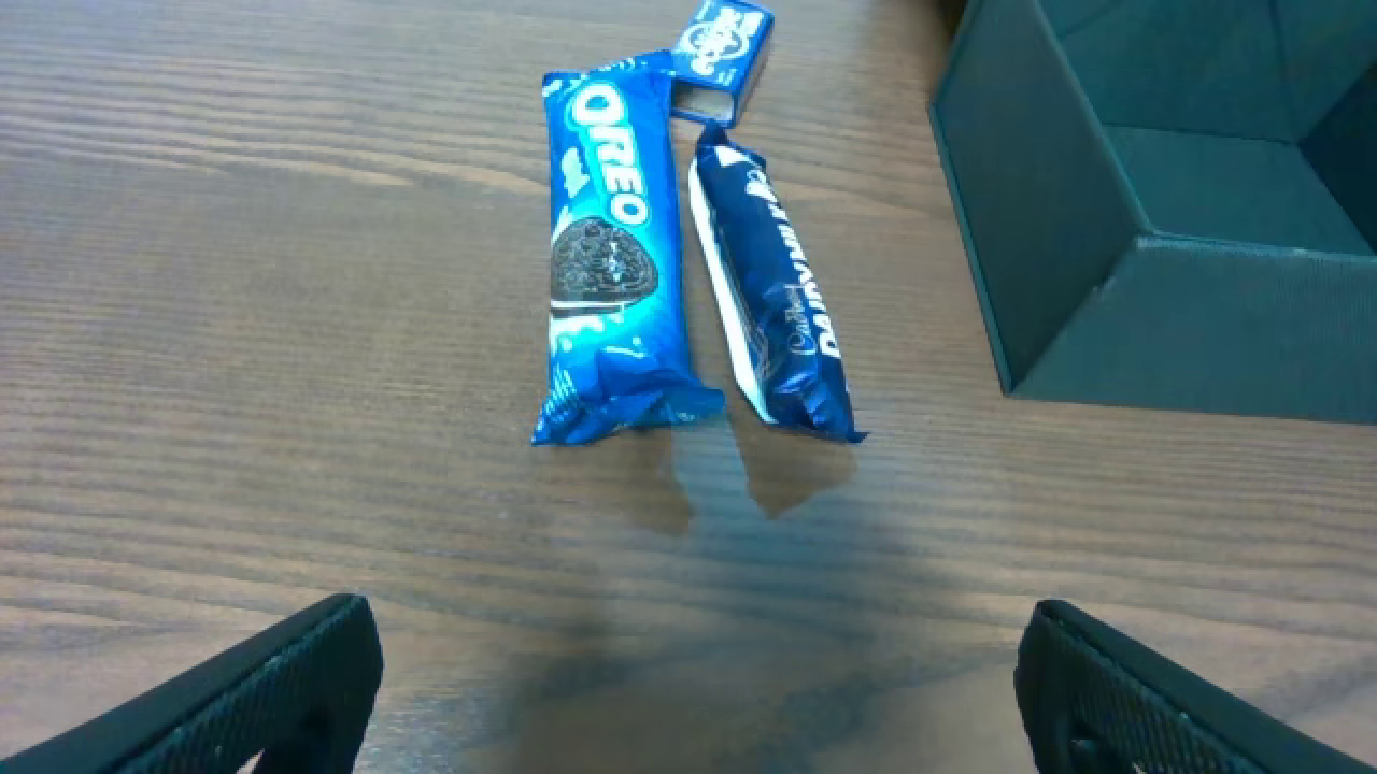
**Question:** Looking at the blue mint pack at 777,323, how wide is it, in cm?
**Answer:** around 3.6 cm

**Question:** Tell me the distance from the viewpoint to the blue mint pack at 777,323. Use cm.
**Answer:** around 23.1 cm

